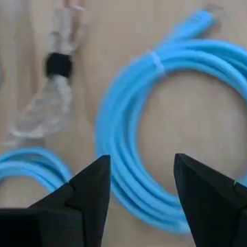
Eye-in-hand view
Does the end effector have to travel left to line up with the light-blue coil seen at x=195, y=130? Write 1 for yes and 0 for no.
0

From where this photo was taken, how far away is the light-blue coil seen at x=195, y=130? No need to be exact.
I'd say 16 centimetres.

